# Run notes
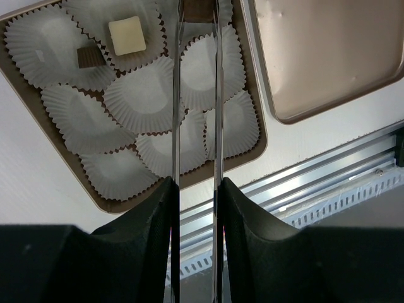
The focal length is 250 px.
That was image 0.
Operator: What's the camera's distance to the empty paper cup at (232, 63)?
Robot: Its depth is about 24.4 cm.
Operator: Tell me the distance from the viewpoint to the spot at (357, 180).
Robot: Roughly 39.2 cm from the viewpoint.
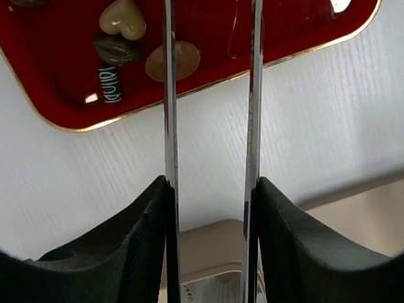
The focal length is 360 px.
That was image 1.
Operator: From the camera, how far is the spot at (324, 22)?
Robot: 23.8 cm or so.
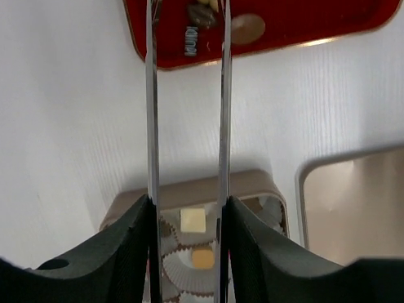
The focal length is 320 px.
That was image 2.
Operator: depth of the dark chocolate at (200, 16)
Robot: Its depth is about 29.0 cm.
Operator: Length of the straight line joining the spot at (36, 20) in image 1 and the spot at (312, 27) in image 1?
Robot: About 18.6 cm.
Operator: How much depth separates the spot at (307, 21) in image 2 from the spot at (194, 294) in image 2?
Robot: by 5.2 cm
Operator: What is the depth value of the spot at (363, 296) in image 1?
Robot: About 4.6 cm.
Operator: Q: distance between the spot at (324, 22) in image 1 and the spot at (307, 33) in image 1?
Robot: About 1.4 cm.
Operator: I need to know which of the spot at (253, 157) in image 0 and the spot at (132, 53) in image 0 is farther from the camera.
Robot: The spot at (253, 157) in image 0 is deeper.
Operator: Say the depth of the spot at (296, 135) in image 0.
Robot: Around 32.8 cm.
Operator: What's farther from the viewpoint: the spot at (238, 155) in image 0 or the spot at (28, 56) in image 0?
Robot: The spot at (238, 155) in image 0 lies farther out.
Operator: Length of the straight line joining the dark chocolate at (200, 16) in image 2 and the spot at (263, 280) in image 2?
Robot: Around 26.7 cm, point to point.
